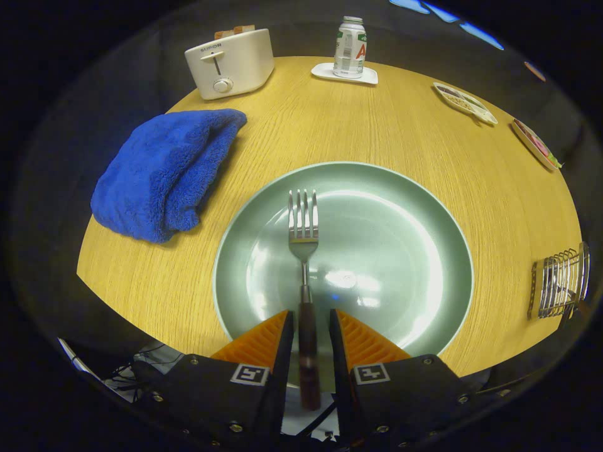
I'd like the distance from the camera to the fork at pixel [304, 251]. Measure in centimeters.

15 centimeters

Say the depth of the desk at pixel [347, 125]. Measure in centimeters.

23 centimeters

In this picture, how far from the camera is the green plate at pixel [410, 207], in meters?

0.16 meters

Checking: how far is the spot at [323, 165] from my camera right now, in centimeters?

16 centimeters

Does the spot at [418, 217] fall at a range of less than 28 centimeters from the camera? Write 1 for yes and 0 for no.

1

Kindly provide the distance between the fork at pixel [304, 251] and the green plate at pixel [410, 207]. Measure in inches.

4 inches

